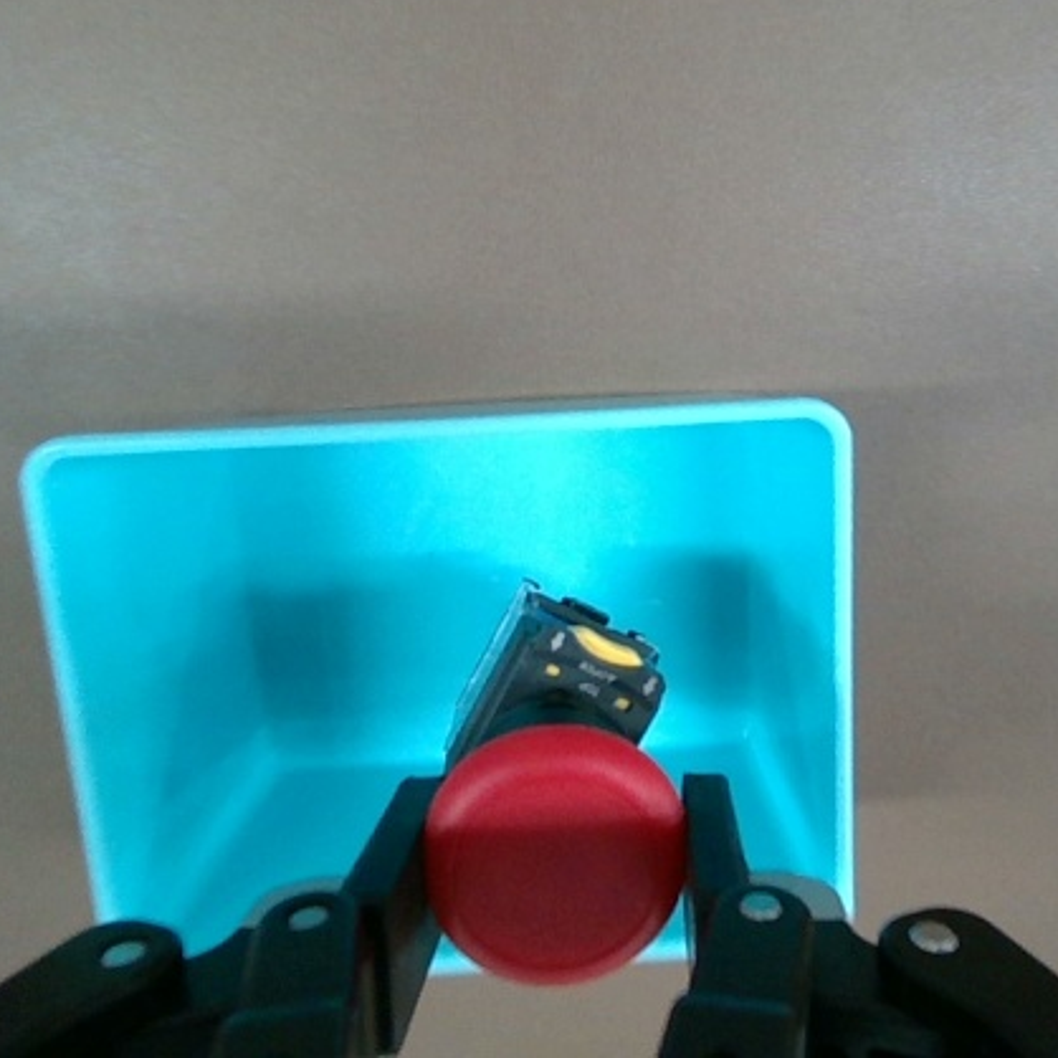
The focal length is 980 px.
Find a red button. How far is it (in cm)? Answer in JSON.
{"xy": [558, 823], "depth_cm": 13.2}
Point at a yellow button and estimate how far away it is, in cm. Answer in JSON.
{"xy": [598, 646], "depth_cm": 17.3}
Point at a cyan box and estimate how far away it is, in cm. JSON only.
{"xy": [277, 601], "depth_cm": 24.0}
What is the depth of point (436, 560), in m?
0.241
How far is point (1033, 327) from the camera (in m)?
0.238
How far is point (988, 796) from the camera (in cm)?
26.2
